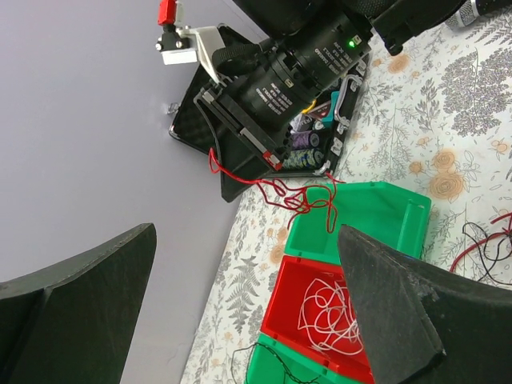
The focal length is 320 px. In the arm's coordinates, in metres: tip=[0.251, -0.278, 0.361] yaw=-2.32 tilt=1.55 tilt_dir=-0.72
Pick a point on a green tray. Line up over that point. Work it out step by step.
Green tray: pixel (382, 210)
Where the gripper would land: (474, 346)
Gap right in the picture: about -0.047 m
Gap up in the picture: about 0.196 m
Picture right, in the arm's axes = (cos(yaw), sin(yaw)) = (cos(-2.32), sin(-2.32)) = (-0.681, -0.732)
Picture up, in the arm's axes = (-sin(yaw), cos(yaw)) = (0.732, -0.681)
Move = gap right * picture right + gap up * picture up = -0.047 * (-0.681, -0.732) + 0.196 * (0.732, -0.681) = (0.175, -0.099) m
New position = tip + move = (0.251, -0.278) + (0.175, -0.099) = (0.426, -0.377) m
Length of the move = sqrt(0.175^2 + (-0.099)^2) = 0.201 m
Lined up before the move (within 0.02 m)? 0.201 >= 0.02, so no
